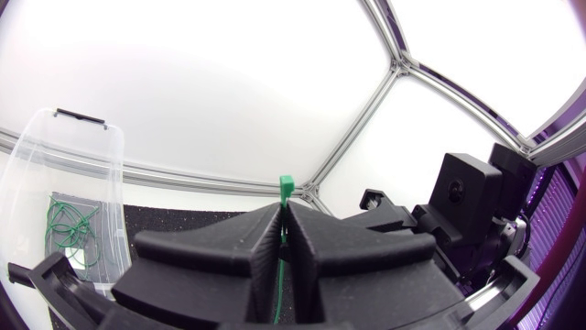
Operator: What's the straight distance from point (183, 101) over to point (149, 136)? I need it in centimetres. Reply in plain English.
Robot: The distance is about 12.4 cm.
Operator: Estimate how far from the lens point (183, 101) is. I need it in centimetres. Reply in plain English.
Robot: Roughly 43.6 cm from the viewpoint.
Operator: I need to know if point (202, 179) is closer than 90 cm to the camera.
Robot: yes
Operator: how much behind point (377, 219) is point (263, 72)
I need it in centimetres. Reply in plain English.
Robot: 39.5 cm behind.
Operator: So how far is point (270, 176) from point (377, 219)? I need it in centimetres. Reply in plain English.
Robot: Approximately 69.1 cm.
